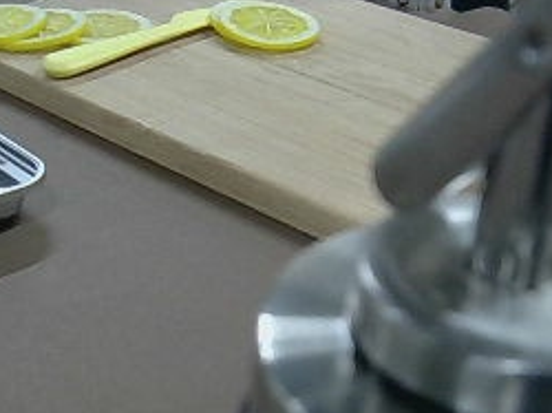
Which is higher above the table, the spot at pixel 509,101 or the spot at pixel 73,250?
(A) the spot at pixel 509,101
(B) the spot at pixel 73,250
A
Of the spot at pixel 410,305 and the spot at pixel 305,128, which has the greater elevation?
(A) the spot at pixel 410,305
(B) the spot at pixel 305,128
A
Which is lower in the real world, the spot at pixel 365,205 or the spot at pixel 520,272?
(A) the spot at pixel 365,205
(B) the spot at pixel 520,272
A
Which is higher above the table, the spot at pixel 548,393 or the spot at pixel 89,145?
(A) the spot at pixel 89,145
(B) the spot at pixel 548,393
B
